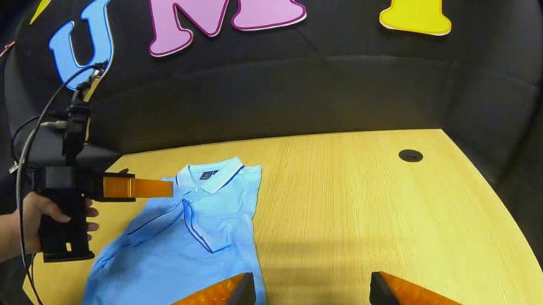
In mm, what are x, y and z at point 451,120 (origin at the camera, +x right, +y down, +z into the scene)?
(475, -114, 492)

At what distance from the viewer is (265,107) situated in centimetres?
57.9

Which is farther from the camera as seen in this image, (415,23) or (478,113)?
(478,113)

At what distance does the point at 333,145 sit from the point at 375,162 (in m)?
0.13

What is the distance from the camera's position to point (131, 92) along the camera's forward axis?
1.868ft

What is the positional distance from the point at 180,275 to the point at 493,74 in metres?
0.82

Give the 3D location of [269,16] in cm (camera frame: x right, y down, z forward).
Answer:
(-1.7, -31.6, 40.7)

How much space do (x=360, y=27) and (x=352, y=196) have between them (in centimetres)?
38.6

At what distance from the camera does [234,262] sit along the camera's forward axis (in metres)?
0.30

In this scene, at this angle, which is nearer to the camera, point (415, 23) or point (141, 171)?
point (415, 23)

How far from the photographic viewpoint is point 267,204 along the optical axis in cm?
41.7

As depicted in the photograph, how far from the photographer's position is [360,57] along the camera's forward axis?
17.45 inches

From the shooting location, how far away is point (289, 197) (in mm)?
421

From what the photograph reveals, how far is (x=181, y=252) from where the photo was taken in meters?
0.34

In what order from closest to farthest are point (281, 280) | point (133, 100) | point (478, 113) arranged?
point (281, 280) < point (478, 113) < point (133, 100)

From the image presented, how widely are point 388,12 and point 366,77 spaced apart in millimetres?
183

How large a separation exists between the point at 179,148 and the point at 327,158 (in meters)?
0.48

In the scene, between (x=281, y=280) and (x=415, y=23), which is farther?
(x=415, y=23)

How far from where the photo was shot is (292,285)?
0.25 m

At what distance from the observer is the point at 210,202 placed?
0.44m

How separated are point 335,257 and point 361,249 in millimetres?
38

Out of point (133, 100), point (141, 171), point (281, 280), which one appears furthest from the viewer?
point (141, 171)

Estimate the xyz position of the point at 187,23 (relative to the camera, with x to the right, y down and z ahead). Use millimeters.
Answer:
(-195, -324, 422)
